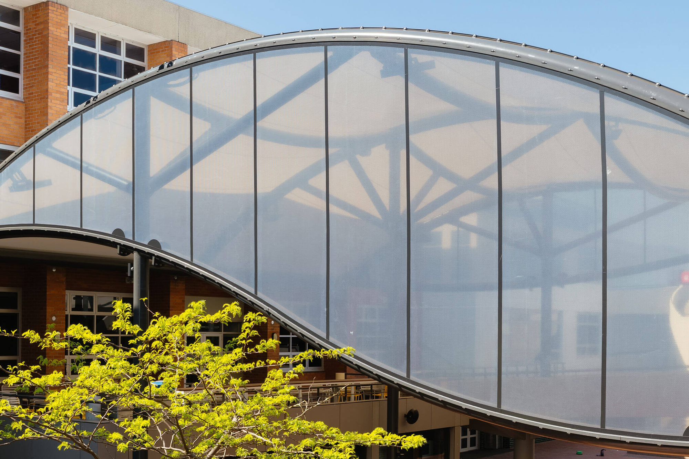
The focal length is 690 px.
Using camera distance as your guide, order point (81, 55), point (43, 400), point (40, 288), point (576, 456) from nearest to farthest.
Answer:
point (43, 400), point (40, 288), point (81, 55), point (576, 456)

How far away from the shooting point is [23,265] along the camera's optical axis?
22312mm

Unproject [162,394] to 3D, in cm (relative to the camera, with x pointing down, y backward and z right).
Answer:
(236, -983, -261)

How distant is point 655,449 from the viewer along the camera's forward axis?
9438mm

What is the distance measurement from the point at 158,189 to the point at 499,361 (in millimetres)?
8184

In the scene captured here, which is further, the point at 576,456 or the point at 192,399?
the point at 576,456

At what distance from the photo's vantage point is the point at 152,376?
39.0 feet

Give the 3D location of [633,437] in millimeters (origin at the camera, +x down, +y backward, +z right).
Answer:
(2882, -9516, 4008)

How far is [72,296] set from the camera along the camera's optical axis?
2362cm

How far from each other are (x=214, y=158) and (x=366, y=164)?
11.9ft

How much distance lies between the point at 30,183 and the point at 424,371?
11320mm

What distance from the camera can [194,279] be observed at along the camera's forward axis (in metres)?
27.1

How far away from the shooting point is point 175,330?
1010 cm

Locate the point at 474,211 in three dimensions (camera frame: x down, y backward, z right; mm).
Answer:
(-290, -10883, 2064)

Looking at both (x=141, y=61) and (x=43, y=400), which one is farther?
(x=141, y=61)

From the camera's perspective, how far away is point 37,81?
24.1 metres

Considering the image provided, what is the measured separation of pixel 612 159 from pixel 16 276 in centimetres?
1931

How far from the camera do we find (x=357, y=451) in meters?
25.2

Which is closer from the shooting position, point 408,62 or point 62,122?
point 408,62

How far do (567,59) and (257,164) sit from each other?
6.12m

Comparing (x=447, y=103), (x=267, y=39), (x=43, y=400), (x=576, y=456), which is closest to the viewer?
(x=447, y=103)

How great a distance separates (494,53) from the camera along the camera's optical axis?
35.3 feet

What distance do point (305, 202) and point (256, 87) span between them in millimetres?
2638
